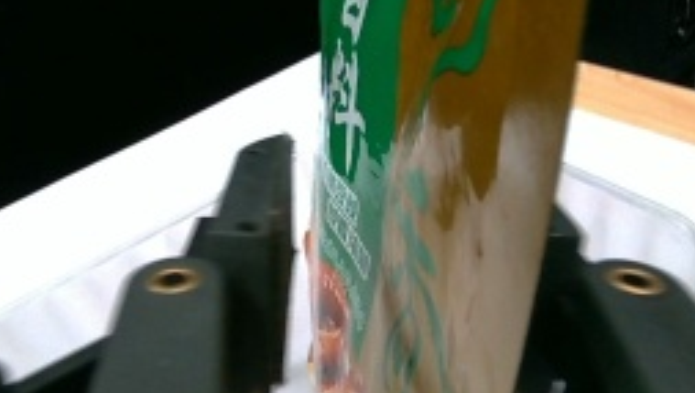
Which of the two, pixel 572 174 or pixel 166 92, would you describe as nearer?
pixel 572 174

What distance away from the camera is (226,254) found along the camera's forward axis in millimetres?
76

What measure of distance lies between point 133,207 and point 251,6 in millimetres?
910

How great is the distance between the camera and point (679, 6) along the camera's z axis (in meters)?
1.416

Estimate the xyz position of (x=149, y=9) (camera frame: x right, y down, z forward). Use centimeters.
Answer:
(-36.6, -34.5, 106.8)

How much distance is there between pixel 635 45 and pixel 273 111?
1.203m

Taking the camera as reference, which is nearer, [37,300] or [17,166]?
[37,300]

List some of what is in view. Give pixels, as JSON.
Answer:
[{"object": "pouch", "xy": [438, 177]}]

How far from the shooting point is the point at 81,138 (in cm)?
108.6

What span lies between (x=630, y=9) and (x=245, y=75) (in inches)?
33.75

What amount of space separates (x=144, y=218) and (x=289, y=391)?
17.1 centimetres

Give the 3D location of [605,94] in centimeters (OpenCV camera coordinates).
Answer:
(17.5, -6.9, 41.1)

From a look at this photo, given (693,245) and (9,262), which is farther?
(9,262)

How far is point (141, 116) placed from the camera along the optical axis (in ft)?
3.758

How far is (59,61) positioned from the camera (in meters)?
1.006

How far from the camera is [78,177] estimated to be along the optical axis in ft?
1.377

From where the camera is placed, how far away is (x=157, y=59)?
1118mm

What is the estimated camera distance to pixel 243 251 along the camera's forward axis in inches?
3.01
